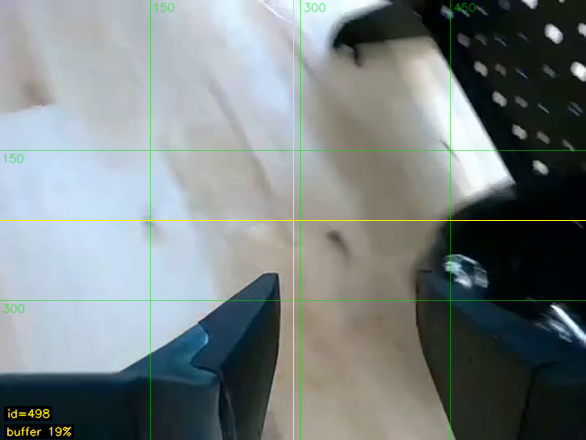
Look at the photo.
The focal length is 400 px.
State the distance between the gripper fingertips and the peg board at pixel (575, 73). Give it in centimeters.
around 17.6 centimeters

